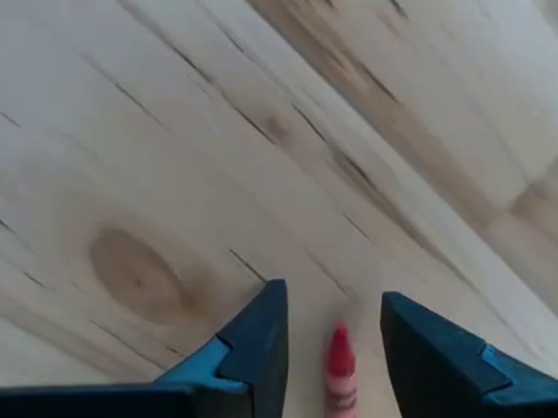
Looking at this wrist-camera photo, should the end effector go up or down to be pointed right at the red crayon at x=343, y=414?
down

